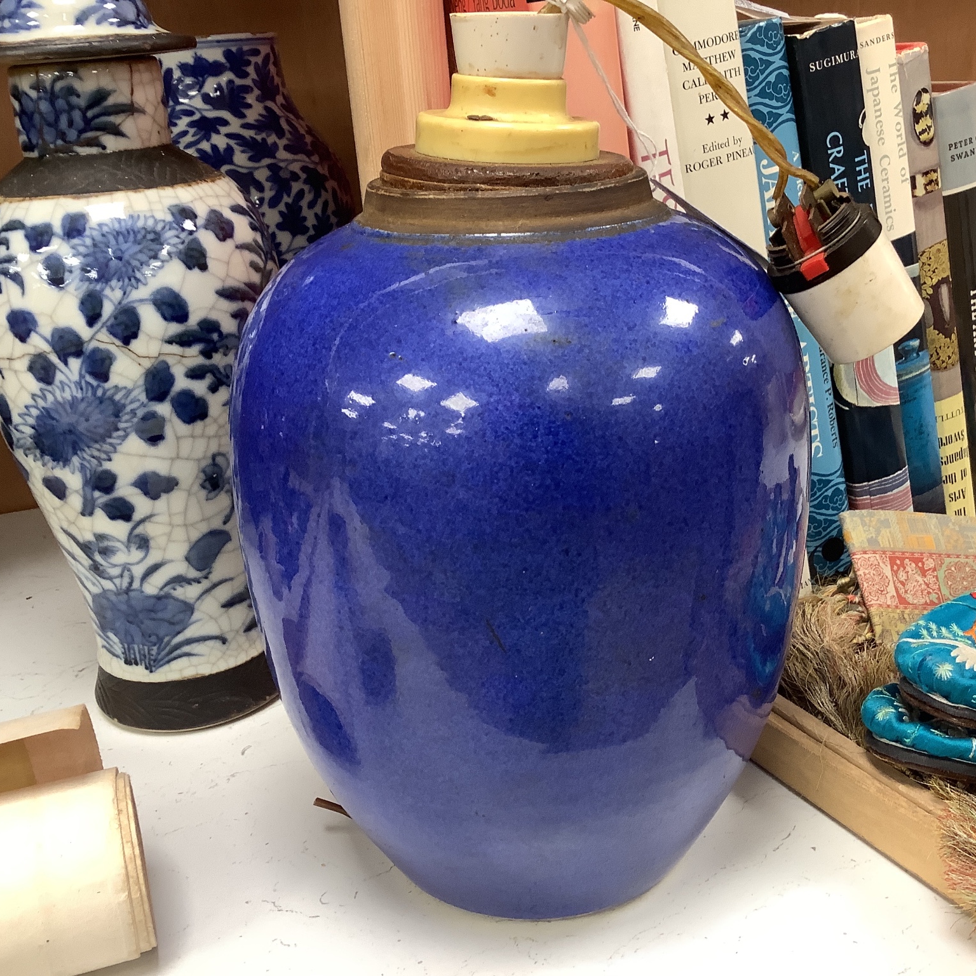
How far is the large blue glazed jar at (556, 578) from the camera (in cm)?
46.1
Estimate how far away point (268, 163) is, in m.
0.832
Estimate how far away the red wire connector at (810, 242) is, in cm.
51.9
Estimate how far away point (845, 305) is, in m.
0.519
